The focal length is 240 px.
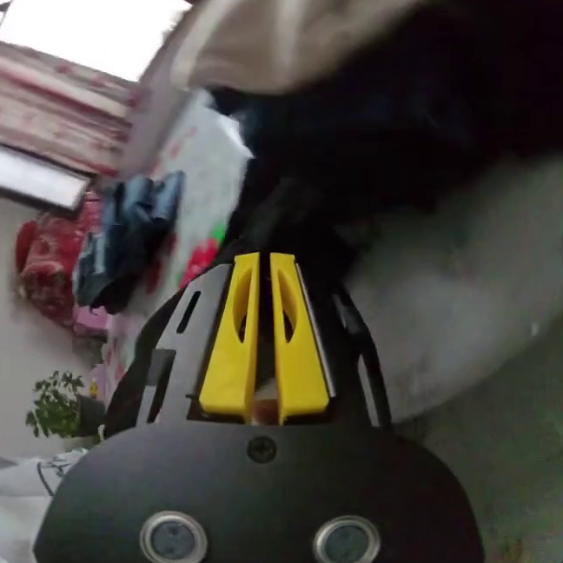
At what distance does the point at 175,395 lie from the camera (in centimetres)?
6.0

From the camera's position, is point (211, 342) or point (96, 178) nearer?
point (211, 342)

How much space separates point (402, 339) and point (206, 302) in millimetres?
224

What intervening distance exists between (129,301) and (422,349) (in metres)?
1.187

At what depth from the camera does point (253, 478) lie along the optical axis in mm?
42

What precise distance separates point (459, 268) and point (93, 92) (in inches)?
84.77

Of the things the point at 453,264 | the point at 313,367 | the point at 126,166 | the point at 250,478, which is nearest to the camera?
the point at 250,478

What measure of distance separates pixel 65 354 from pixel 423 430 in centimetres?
213.2

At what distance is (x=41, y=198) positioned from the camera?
49.65 inches

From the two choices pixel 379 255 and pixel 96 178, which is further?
pixel 96 178

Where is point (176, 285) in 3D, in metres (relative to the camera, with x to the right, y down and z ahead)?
(-0.293, 0.014, 0.642)

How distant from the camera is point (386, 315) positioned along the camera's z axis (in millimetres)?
257

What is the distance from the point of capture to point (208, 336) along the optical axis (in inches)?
3.02

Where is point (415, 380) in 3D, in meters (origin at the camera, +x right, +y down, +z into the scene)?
(0.138, 0.101, 0.220)

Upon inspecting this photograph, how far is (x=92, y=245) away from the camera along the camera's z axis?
882mm

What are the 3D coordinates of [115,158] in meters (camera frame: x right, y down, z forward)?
(-1.327, -0.985, 1.509)

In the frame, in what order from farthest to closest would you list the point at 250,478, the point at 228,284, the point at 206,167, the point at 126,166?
the point at 126,166
the point at 206,167
the point at 228,284
the point at 250,478

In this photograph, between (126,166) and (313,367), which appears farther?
(126,166)

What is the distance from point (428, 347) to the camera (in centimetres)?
21.8

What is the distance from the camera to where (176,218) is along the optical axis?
0.772 meters

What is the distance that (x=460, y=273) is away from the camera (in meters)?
0.211

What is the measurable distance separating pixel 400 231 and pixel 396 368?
0.497ft

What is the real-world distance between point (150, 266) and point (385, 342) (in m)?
0.891
